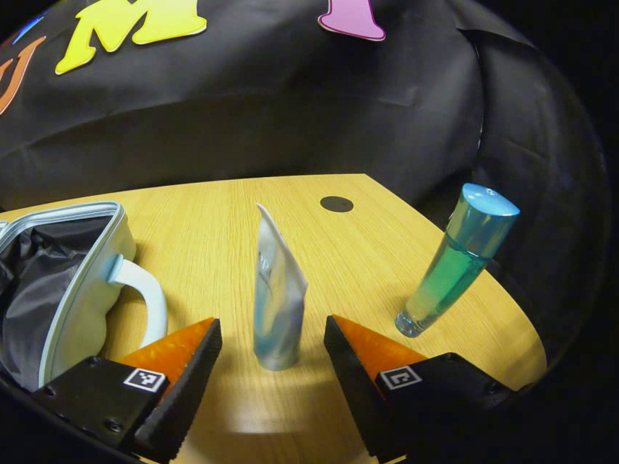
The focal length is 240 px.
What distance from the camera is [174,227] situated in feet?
0.881

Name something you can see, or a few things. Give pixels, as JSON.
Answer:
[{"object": "upright tube", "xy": [278, 293]}]

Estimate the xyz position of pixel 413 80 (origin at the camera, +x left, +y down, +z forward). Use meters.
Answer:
(-0.245, -0.366, 0.360)

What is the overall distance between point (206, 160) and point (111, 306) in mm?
322

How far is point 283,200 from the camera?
353 millimetres

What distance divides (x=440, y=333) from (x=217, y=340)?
0.619 ft

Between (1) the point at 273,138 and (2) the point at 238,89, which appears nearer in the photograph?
(2) the point at 238,89

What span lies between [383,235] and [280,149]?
254 mm

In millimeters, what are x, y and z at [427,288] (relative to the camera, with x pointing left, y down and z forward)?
(-84, 45, 144)

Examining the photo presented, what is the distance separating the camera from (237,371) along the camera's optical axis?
0.131 m

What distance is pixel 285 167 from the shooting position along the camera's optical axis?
42.5 centimetres

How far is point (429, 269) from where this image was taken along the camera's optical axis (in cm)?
14.3

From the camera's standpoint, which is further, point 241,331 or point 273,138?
point 273,138

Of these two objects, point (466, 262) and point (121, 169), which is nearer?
point (466, 262)

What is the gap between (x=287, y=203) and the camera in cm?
34.5

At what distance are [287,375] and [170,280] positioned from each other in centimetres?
15.1

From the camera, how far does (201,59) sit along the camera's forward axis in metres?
0.240

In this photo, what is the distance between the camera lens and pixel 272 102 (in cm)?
33.4
